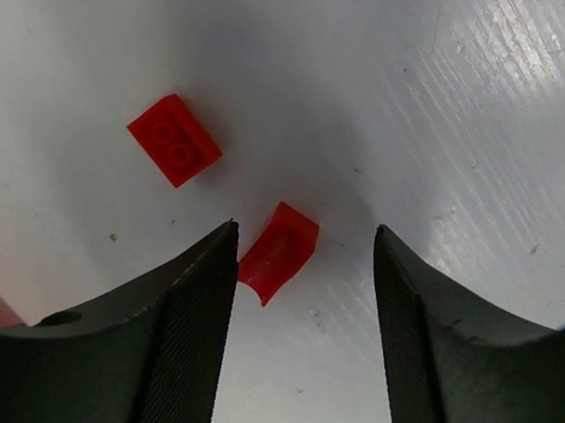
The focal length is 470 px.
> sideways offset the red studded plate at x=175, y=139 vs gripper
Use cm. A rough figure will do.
4 cm to the left
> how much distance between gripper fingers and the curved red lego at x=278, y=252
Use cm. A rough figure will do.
1 cm
